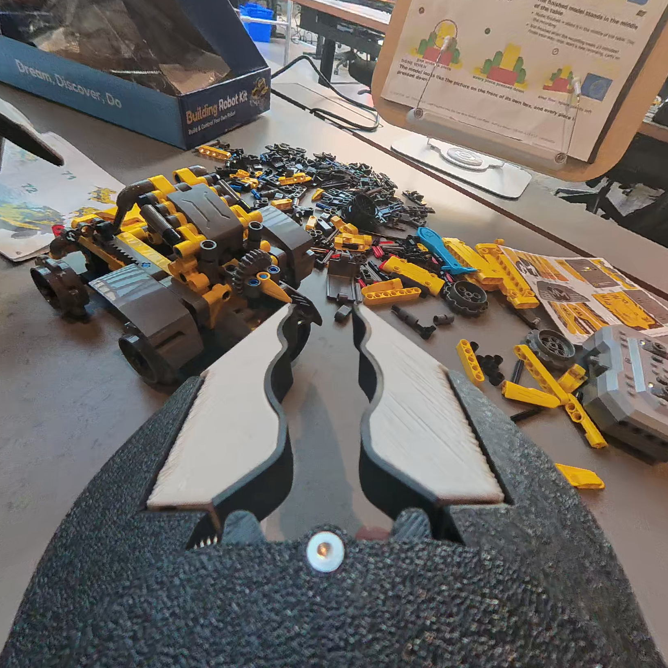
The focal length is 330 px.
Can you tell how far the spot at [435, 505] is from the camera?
Around 6 cm.
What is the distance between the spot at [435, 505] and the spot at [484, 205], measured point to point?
Somewhere around 51 cm.
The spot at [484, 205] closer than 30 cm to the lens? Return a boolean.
False
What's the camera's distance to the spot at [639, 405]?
I'd estimate 21 cm.
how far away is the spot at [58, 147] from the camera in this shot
Approximately 35 cm.
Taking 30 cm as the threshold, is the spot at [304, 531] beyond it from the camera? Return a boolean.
False
